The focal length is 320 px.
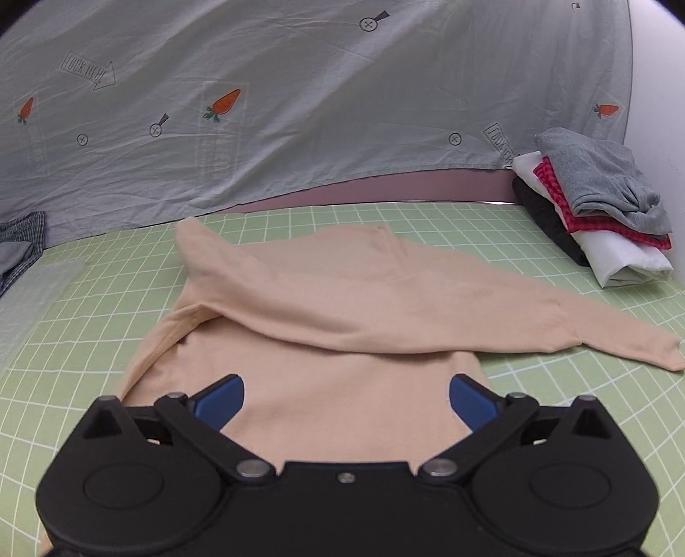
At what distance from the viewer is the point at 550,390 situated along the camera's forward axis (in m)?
0.24

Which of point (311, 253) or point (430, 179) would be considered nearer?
point (311, 253)

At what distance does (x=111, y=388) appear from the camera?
226 millimetres

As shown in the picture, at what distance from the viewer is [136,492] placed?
0.131ft

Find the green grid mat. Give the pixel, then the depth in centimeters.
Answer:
(85,308), 31.6 centimeters

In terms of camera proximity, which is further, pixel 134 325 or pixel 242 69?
pixel 242 69

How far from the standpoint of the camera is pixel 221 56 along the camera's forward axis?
37.1 centimetres

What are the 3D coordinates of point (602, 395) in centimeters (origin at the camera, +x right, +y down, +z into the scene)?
(24.3, 9.6, 22.2)

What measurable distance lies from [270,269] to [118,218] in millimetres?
425

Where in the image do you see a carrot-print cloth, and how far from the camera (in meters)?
(300, 107), 0.459 meters

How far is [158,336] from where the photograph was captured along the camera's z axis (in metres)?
0.26

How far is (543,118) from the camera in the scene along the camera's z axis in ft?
1.71

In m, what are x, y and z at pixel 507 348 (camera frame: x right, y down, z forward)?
(0.148, 0.050, 0.270)

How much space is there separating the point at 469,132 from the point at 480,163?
0.07 m

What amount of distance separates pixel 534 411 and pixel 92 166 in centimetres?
74.2

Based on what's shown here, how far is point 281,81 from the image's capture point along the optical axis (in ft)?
1.40

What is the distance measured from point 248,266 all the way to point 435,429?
24.2cm

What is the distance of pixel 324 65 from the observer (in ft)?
1.37

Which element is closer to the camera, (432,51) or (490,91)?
(432,51)
